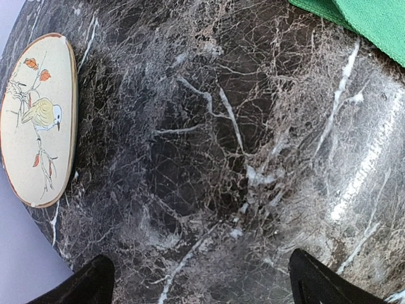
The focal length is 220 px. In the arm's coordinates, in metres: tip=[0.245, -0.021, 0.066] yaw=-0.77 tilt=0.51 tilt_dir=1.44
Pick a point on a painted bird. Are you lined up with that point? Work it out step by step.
Painted bird: at (34, 119)
Where the gripper would land: (227, 228)
Gap right in the picture ≈ -0.221 m
Gap up in the picture ≈ 0.096 m
Picture right, in the arm's axes = (cos(yaw), sin(yaw)) = (cos(-0.77), sin(-0.77)) = (0.718, -0.696)
Picture up, in the arm's axes = (-sin(yaw), cos(yaw)) = (0.696, 0.718)
Move = gap right × picture right + gap up × picture up = -0.221 × (0.718, -0.696) + 0.096 × (0.696, 0.718) = (-0.092, 0.223) m
Goal = tip + move = (0.245, -0.021) + (-0.092, 0.223) = (0.153, 0.202) m
Distance to move = √((-0.092)² + 0.223²) = 0.241 m
Lined up (within 0.02 m)? 0.241 ≥ 0.02, so no
